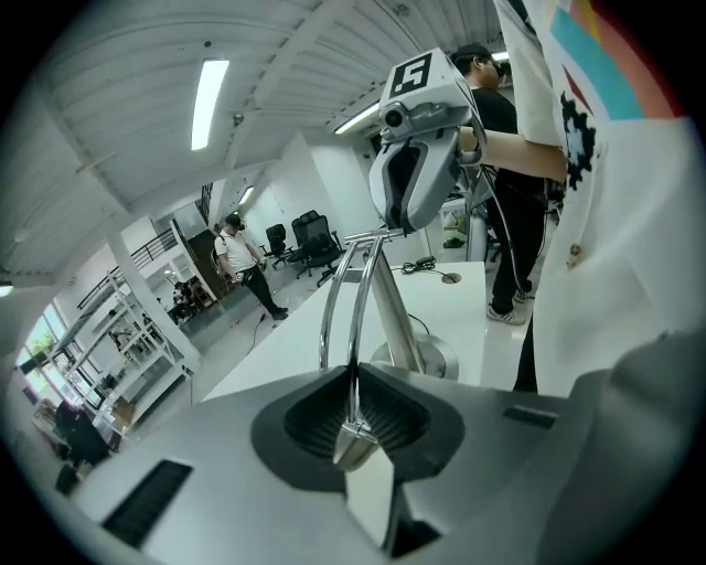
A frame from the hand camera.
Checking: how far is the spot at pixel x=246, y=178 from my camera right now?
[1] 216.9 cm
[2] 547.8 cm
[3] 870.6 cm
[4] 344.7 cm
[4]
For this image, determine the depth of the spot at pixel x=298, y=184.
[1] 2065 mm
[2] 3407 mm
[2]
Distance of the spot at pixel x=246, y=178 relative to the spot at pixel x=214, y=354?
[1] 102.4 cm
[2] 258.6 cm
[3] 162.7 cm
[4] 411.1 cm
[4]
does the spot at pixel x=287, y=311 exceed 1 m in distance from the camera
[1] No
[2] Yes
[2]
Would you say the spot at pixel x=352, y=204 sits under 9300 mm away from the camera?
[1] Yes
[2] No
[1]
